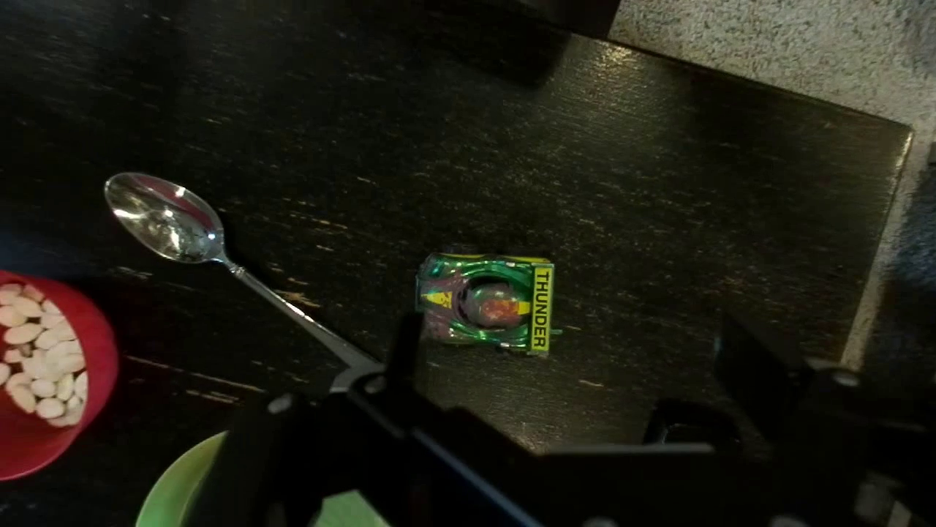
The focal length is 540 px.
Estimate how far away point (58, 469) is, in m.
0.352
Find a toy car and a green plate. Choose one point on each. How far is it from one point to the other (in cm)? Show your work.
Toy car: pixel (482, 291), depth ≈ 29.4 cm
Green plate: pixel (164, 500), depth ≈ 33.6 cm
Difference in the image plane ≈ 23.9 cm
Depth difference = 33.6 − 29.4 = 4.2 cm
Straight-line distance = √(difference in the image plane² + depth difference²) = √(23.9² + 4.2²) = 24.3 cm
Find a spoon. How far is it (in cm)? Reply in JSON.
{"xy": [167, 217], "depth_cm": 31.5}
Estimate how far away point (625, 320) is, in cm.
34.2
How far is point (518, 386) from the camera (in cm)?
34.7
